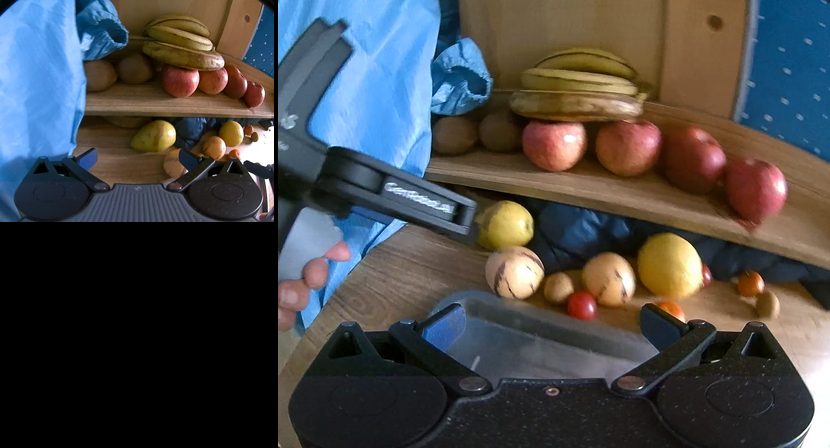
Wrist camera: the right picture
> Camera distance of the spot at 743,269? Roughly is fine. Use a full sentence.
Relative to the camera, the spot at 743,269 sits at a depth of 23 centimeters.
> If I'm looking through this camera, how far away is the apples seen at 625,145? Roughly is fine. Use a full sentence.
The distance from the camera to the apples seen at 625,145 is 24 centimeters.
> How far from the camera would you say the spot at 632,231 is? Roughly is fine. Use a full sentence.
Along the camera's viewing axis, the spot at 632,231 is 25 centimeters out.
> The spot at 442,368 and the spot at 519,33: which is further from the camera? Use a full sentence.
As for the spot at 442,368 and the spot at 519,33, the farther away is the spot at 519,33.
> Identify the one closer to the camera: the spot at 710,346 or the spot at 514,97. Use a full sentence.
In the depth comparison of the spot at 710,346 and the spot at 514,97, the closer one is the spot at 710,346.
